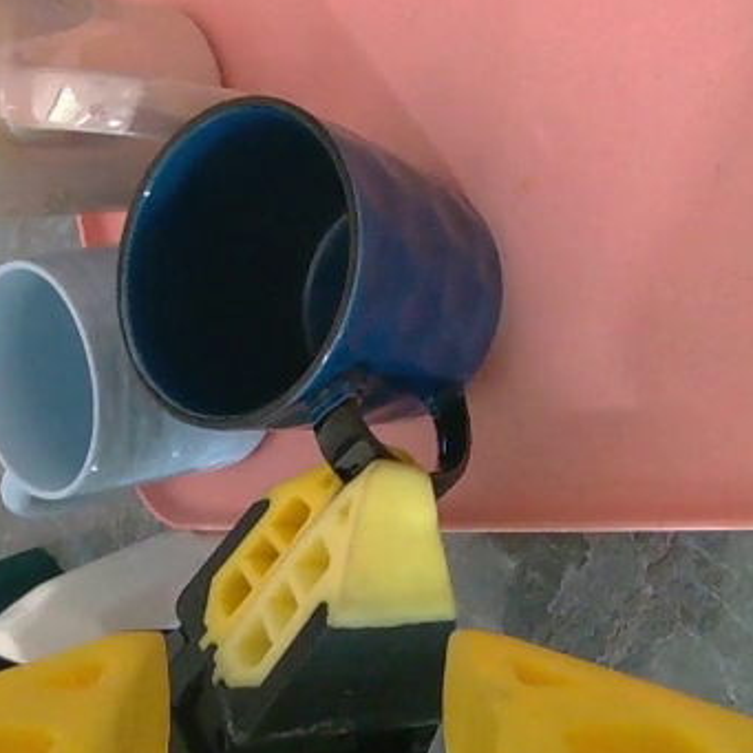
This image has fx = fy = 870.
If this image were shown on a transparent display and viewed from its front, is the beige mug at (14, 98) to the right or left of the navy mug at (308, 281)?
Answer:
left
Which edge of the image, right or left, should be trimmed inward to remove the navy mug at (308, 281) while keeping the beige mug at (14, 98)?
Answer:
right
